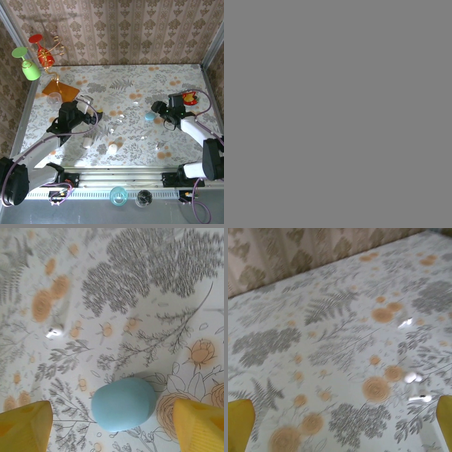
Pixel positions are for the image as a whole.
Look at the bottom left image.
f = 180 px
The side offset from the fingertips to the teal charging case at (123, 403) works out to 1 centimetre right.
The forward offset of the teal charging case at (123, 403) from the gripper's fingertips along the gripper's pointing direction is 4 centimetres.
